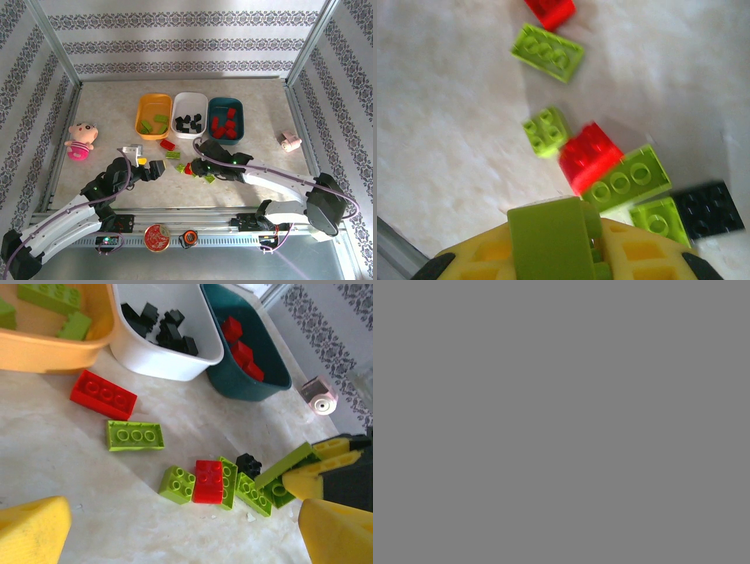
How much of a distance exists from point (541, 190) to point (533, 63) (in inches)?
4.40

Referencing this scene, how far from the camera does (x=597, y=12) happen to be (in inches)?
7.93

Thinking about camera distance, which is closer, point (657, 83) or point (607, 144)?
point (607, 144)

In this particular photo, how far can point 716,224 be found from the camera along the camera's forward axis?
0.140 meters

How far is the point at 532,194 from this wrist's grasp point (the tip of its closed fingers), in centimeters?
11.4

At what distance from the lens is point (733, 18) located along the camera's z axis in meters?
0.166

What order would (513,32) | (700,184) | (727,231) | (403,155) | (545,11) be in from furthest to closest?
(403,155)
(513,32)
(545,11)
(700,184)
(727,231)

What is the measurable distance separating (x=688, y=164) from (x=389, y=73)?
34.5 centimetres

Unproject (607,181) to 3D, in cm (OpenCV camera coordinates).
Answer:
(3.3, 2.9, 17.1)

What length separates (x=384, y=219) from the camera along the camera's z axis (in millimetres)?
260

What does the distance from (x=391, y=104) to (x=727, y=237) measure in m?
0.360

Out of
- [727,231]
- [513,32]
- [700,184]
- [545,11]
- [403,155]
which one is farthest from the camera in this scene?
[403,155]

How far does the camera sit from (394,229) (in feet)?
0.831

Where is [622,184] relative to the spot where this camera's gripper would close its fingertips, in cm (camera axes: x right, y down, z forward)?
(4.3, -0.5, 7.4)

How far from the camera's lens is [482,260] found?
0.226 ft

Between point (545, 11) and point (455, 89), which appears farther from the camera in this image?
point (455, 89)

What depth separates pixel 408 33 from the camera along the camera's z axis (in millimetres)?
280

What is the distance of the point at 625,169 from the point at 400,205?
0.816ft

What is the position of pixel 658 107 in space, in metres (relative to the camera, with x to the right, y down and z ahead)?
(0.073, -0.027, 0.177)

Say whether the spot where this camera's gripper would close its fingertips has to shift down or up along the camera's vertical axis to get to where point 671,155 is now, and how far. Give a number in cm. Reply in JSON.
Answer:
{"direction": "up", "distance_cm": 2.6}

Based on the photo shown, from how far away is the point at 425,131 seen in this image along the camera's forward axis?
0.254 metres

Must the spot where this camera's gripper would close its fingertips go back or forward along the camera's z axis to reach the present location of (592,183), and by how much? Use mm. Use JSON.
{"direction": "forward", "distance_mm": 77}

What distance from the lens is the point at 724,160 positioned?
15.9cm

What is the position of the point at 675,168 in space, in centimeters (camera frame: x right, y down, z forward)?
(8.3, 1.9, 16.9)

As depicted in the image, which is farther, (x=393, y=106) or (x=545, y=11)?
(x=393, y=106)

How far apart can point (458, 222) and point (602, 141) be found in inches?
6.62

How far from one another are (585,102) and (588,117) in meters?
0.014
